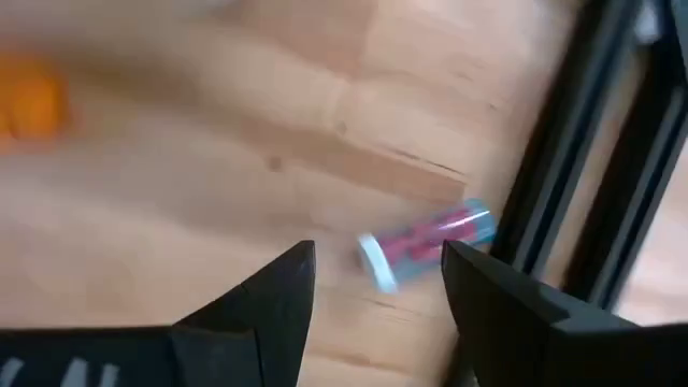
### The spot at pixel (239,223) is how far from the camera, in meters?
0.158 m.

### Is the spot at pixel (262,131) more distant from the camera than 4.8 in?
Yes.

